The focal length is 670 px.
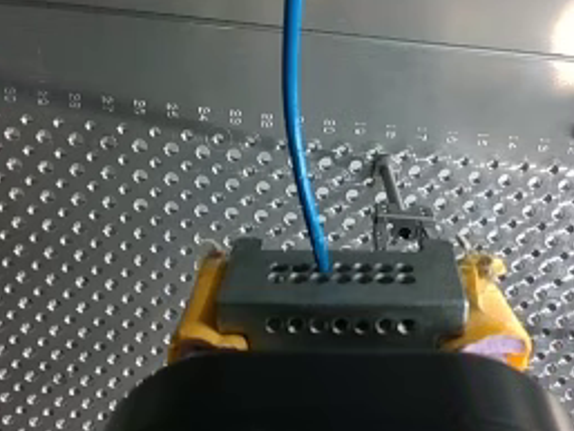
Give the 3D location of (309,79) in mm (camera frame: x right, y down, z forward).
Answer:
(15, -89, 446)

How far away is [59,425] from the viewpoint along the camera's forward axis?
0.554 meters

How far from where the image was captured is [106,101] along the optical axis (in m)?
0.461

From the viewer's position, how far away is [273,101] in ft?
1.486

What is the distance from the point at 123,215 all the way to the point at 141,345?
0.342 feet

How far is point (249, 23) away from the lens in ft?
1.434

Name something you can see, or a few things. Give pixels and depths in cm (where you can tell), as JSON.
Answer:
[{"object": "thin post", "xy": [391, 193], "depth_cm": 43.4}, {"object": "perforated table", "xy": [36, 244], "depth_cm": 50.1}, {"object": "small clip", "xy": [403, 231]}, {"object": "grey connector", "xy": [336, 280]}, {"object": "blue cable", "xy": [295, 99]}]

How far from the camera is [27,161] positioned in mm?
478

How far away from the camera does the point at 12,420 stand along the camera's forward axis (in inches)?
21.83

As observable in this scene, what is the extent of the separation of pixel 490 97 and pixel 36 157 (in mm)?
308

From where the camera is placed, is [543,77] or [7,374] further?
[7,374]

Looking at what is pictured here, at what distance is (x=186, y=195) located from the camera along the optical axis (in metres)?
0.483

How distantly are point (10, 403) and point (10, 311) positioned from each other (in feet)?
0.273

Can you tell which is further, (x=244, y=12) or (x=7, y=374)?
(x=7, y=374)

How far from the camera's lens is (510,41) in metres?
0.427

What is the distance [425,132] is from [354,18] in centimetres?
8.7

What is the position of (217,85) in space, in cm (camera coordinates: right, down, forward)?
(-4.5, -8.5, 45.2)
